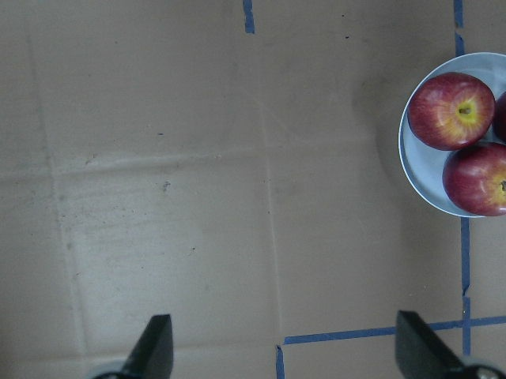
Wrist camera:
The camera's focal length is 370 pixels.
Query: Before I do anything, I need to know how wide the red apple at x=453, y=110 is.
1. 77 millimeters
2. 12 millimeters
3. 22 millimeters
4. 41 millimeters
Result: 1
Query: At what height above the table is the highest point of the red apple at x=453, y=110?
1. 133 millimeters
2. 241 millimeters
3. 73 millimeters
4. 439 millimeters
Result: 3
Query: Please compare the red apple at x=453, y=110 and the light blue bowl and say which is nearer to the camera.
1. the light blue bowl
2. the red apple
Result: 2
